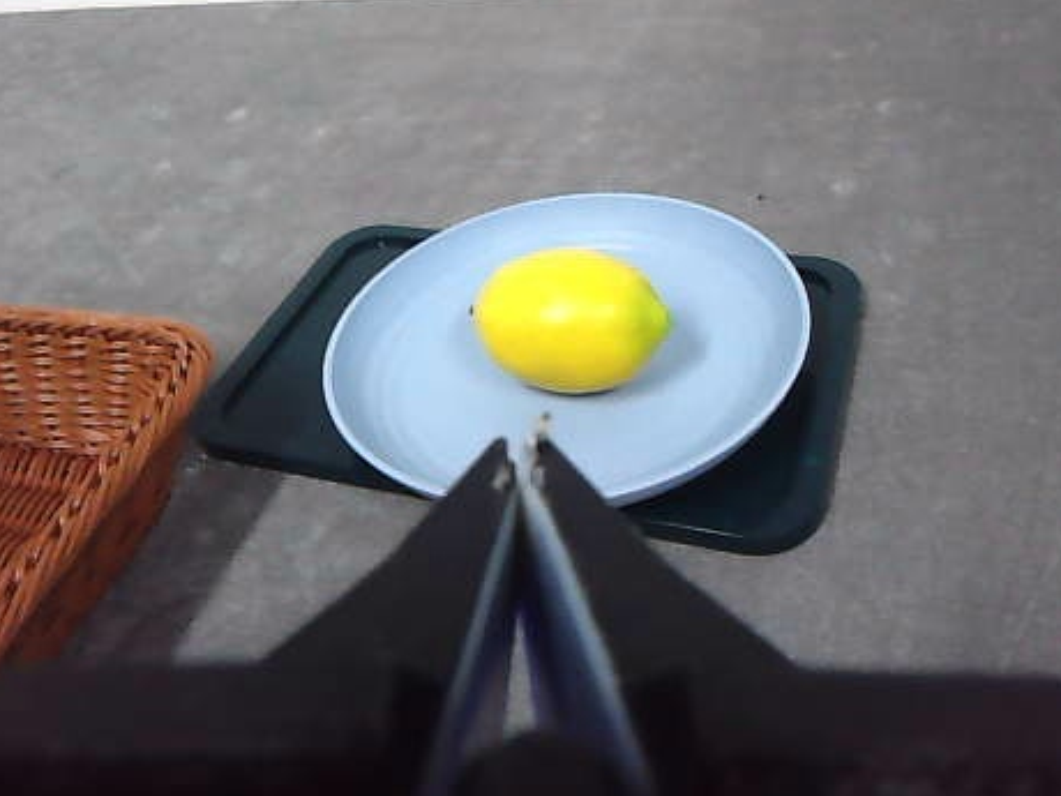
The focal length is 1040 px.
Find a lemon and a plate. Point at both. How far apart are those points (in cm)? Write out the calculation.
Lemon: at (570, 319), depth ~ 38.4 cm
Plate: at (734, 294), depth ~ 44.1 cm
Gap across the image ~ 7.3 cm
Depth gap = 44.1 - 38.4 = 5.7 cm
Straight-line distance = sqrt(gap across the image**2 + depth gap**2) = sqrt(7.3**2 + 5.7**2) = 9.3 cm
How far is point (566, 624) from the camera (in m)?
0.094
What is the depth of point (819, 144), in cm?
55.5
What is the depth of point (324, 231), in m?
0.571
